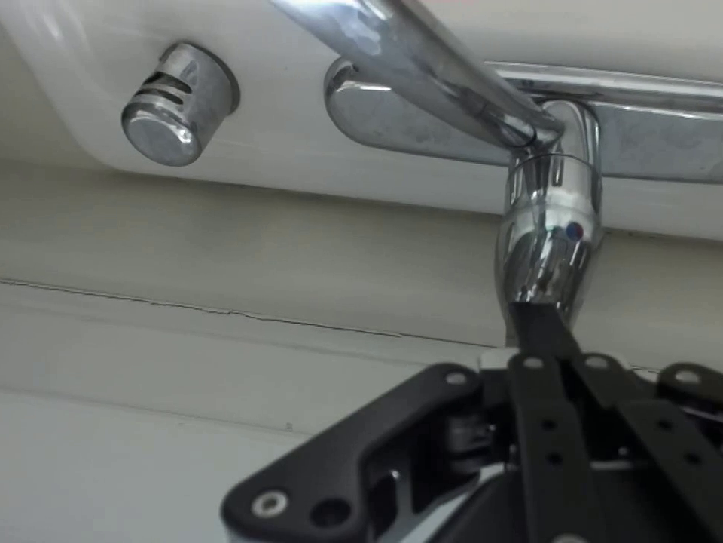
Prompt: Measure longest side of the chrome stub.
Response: About 2.7 inches

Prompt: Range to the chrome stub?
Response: About 11.2 inches

